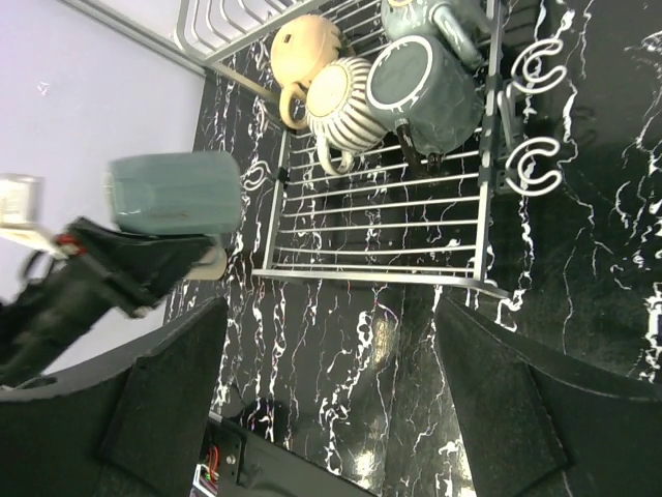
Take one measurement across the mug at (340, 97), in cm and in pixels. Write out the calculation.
Actual span ~ 10.5 cm
Edge pixels: (332, 63), (354, 156)
Span in pixels = sqrt((354 - 332)**2 + (156 - 63)**2) = 96 px
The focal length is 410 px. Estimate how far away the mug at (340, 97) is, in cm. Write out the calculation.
Distance = focal length * actual span / span in pixels = 410 * 10.5 / 96 = 44.8 cm
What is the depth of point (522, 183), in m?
0.39
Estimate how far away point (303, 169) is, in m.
0.64
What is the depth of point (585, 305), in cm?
35.1
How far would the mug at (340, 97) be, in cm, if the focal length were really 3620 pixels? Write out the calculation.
Distance = focal length * actual span / span in pixels = 3620 * 10.5 / 96 = 395.9 cm
